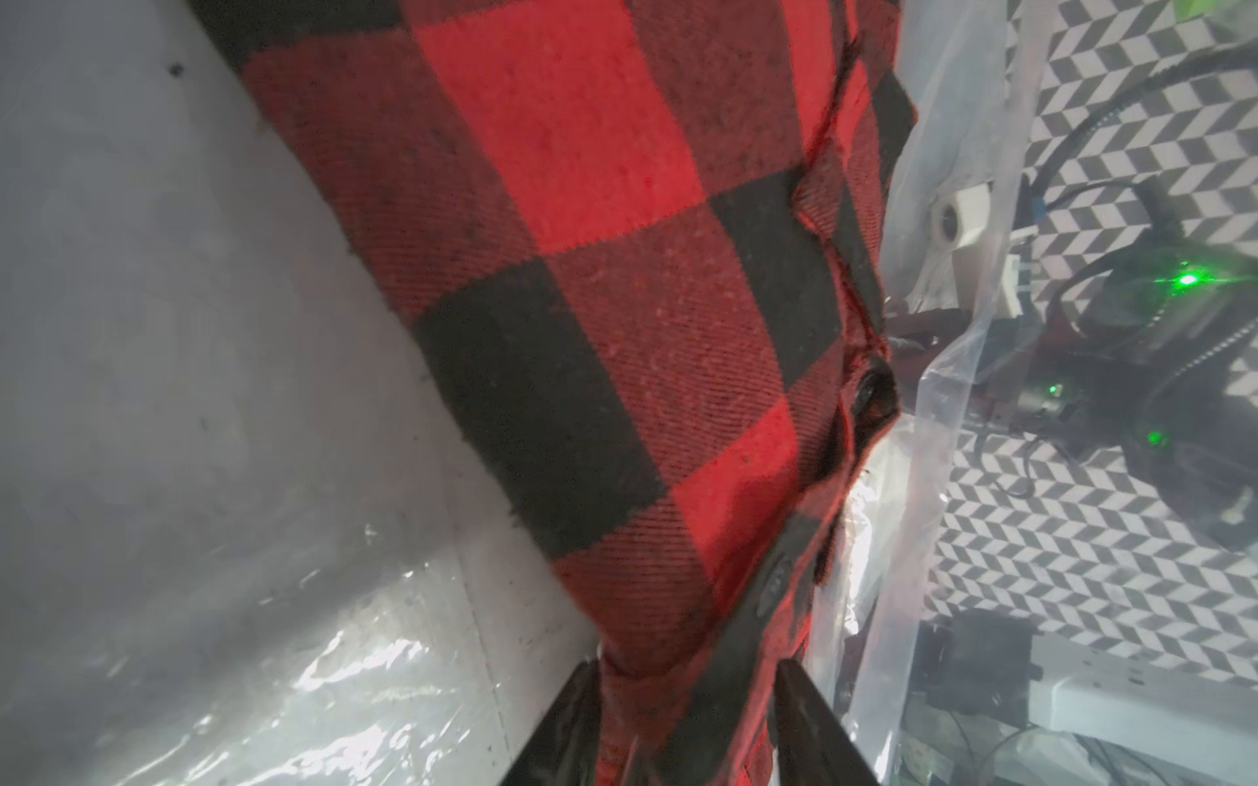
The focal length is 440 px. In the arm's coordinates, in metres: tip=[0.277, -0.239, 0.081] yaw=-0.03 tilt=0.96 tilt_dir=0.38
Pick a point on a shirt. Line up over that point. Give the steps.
Shirt: at (580, 274)
Going straight down, the gripper lands at: (486, 565)
Error right in the picture ≈ -0.020 m (as if seen from straight overhead; perspective puts the point's pixel right of the landing spot)
Error up in the picture ≈ 0.072 m
Picture right, in the arm's axes = (cos(yaw), sin(yaw)) = (cos(-0.03), sin(-0.03)) = (1.000, -0.030)
Picture up, in the arm's axes = (-sin(yaw), cos(yaw)) = (0.030, 1.000)
Move = error right * picture right + error up * picture up = -0.020 * (1.000, -0.030) + 0.072 * (0.030, 1.000) = (-0.018, 0.073) m
Target = tip + move = (0.277, -0.239) + (-0.018, 0.073) = (0.259, -0.166) m
Distance to move = sqrt((-0.018)^2 + 0.073^2) = 0.075 m
Already lined up (within 0.02 m)? 0.075 >= 0.02, so no
